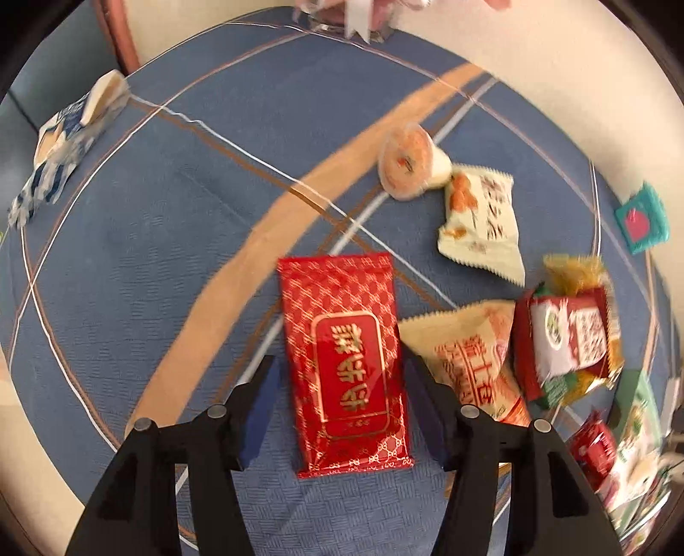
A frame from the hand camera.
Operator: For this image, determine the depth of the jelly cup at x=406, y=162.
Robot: 137 millimeters
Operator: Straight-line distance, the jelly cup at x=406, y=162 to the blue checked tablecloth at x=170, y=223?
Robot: 149 millimeters
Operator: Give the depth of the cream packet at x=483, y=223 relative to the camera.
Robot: 138 millimeters
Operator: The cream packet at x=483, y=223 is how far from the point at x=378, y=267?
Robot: 73 millimeters
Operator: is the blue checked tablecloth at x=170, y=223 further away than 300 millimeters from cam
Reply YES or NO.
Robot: NO
